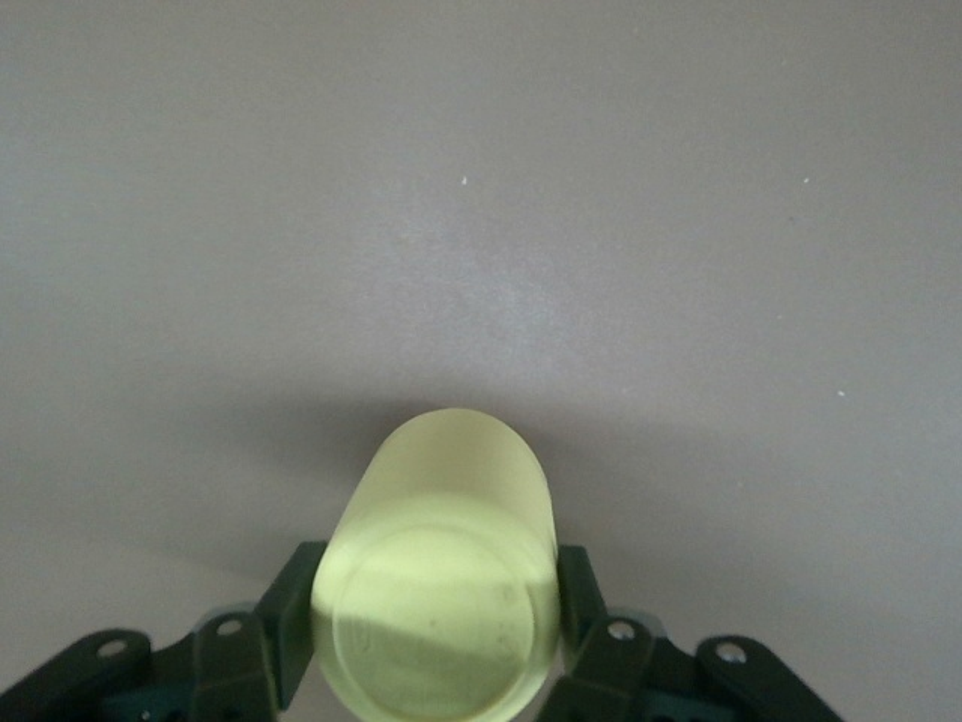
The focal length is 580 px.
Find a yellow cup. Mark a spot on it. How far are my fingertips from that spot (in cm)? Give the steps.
Where the fingertips would meet: pixel (446, 575), depth ~ 16.4 cm
Yellow cup: pixel (436, 594), depth ~ 12.7 cm
Forward = object depth - fingertip depth = 12.7 - 16.4 = -3.7 cm
Right of the fingertips ~ 0.0 cm
Down from the fingertips ~ -0.9 cm
Straight-line distance = sqrt(forward**2 + right**2 + down**2) = sqrt((-3.7)**2 + 0.0**2 + (-0.9)**2) = 3.8 cm
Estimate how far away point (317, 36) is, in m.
0.22
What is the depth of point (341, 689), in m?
0.13
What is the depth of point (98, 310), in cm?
22.2
